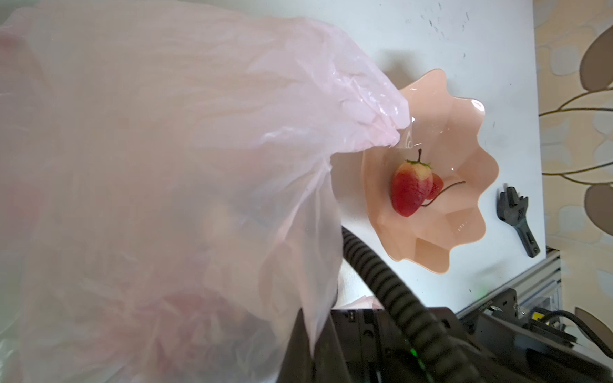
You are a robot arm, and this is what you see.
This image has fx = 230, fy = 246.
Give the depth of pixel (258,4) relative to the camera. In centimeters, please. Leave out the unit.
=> 27.0
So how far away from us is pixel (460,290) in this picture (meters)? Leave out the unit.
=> 0.418
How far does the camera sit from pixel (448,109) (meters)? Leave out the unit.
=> 0.344
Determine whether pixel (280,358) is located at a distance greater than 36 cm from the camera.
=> No.
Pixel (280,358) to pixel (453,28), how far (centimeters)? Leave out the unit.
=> 52.7
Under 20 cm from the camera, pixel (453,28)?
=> No.
